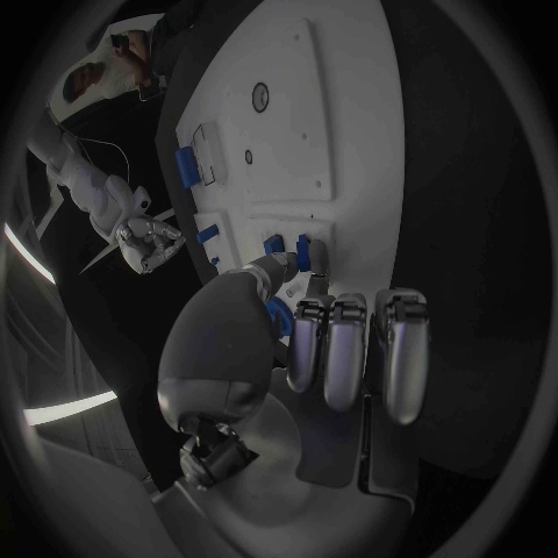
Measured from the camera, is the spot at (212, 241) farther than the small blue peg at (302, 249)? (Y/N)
Y
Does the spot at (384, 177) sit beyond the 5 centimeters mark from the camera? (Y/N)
Y
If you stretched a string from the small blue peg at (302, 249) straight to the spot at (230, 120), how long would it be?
13.9 centimeters
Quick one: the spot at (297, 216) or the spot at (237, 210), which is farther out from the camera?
The spot at (237, 210)
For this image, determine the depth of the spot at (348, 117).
7.8 centimeters
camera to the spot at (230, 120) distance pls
13.3 centimeters
